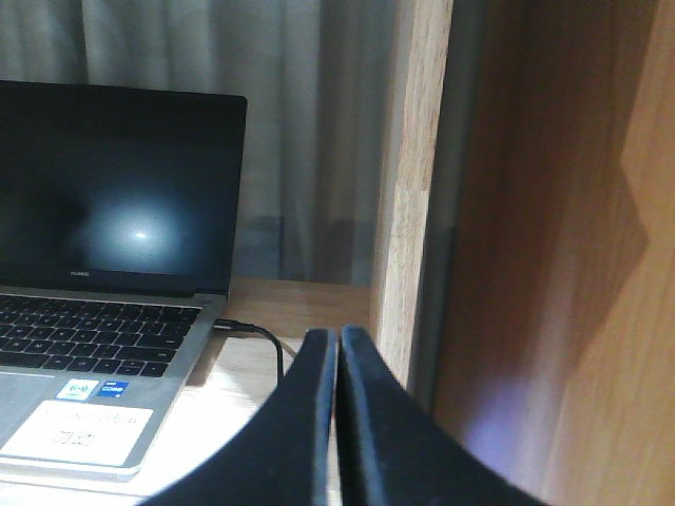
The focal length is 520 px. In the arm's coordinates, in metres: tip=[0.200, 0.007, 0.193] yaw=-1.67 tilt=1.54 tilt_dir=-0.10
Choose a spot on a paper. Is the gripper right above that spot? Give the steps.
Paper: at (78, 432)
Going straight down, the gripper lands: below the image
Offset right in the image: about -0.163 m
Offset up in the image: about 0.177 m
Image right, in the arm's axes = (cos(yaw), sin(yaw)) = (cos(-1.67), sin(-1.67)) = (-0.099, -0.995)
Image up, in the arm's axes = (-sin(yaw), cos(yaw)) = (0.995, -0.099)
Move = offset right * image right + offset up * image up = -0.163 * (-0.099, -0.995) + 0.177 * (0.995, -0.099) = (0.192, 0.145) m
New position = tip + move = (0.200, 0.007) + (0.192, 0.145) = (0.392, 0.152) m
Distance to move = sqrt(0.192^2 + 0.145^2) = 0.241 m
Lined up (within 0.02 m)? 0.241 >= 0.02, so no
